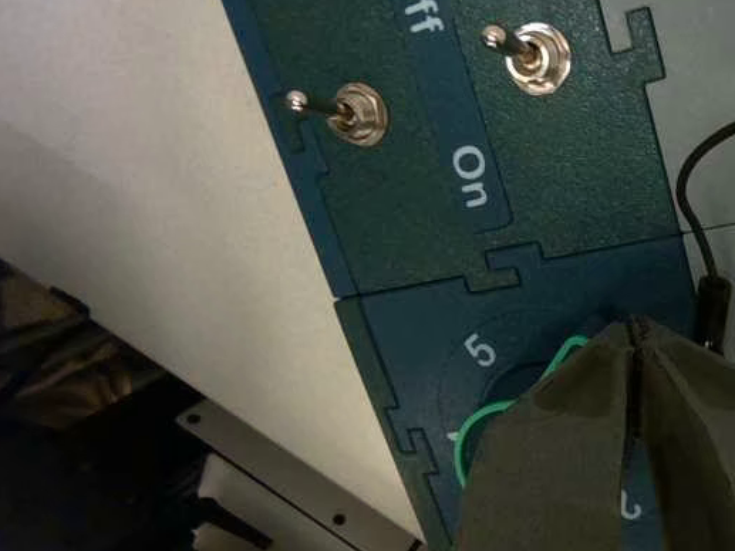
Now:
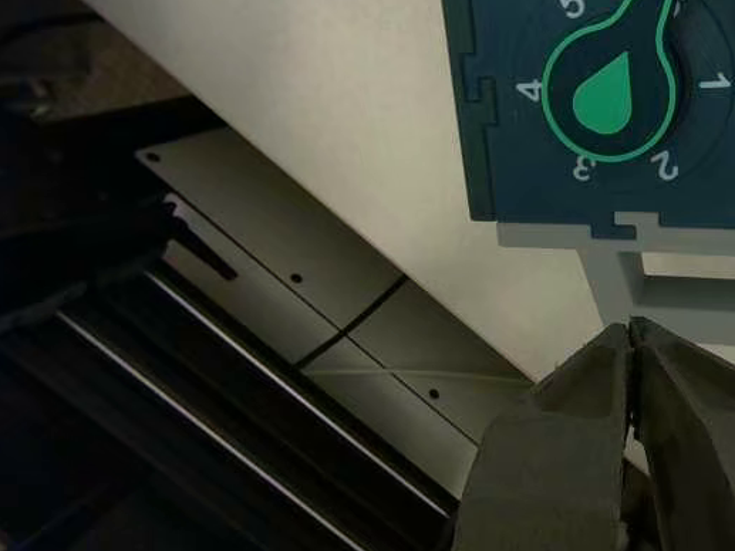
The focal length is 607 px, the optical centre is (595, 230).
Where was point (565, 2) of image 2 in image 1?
[473, 351]
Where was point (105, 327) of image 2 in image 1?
out of view
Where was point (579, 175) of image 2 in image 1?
hidden
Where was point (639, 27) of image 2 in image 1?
hidden
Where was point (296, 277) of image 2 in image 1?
[338, 518]
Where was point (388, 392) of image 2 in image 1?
out of view
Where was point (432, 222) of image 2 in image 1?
hidden
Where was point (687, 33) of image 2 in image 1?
hidden
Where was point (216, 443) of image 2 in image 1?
out of view
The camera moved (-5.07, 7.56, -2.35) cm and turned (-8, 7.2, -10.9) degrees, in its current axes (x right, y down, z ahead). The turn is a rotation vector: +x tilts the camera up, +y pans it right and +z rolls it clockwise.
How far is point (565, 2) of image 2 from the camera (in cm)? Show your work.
Same point in image 1: (473, 351)
Lens distortion: small
Corrected for the turn = (473, 351) rotated by (8, -7.2, 10.9) degrees = (381, 235)
Shift in y = 235 - 2 = 233 px
Pixels from centre = 235 - 230 = 5 px
Depth = (focal length * move down - pixels from centre * move ahead) / shift = (607 * 7.56 - 5 * (-2.35)) / 233 = (4588.92 - (-11.75)) / 233 = 4600.67 / 233 = 19.7 cm
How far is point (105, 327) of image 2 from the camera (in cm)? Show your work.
Same point in image 1: out of view, so can't triangulate
Depth ~ 33.7 cm
